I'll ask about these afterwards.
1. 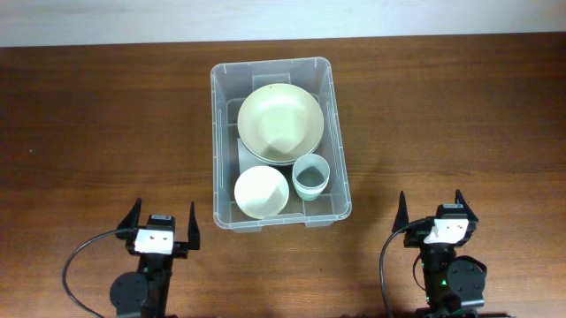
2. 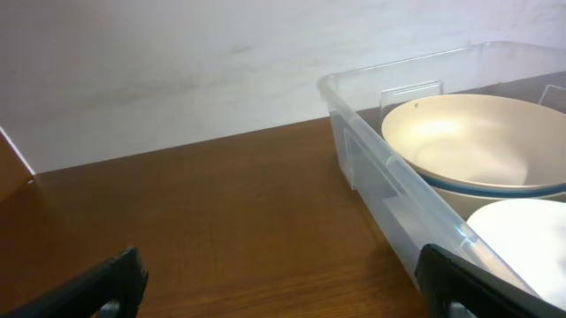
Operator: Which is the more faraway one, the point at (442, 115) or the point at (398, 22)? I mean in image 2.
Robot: point at (398, 22)
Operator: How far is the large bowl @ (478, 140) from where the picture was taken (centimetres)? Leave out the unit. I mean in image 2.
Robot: 38.3
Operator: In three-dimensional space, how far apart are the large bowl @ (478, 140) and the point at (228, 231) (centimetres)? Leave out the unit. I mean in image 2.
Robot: 35.4
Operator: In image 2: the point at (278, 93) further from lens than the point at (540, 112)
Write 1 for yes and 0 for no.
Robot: 1
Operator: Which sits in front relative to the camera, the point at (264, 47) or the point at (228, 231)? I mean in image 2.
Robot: point at (228, 231)
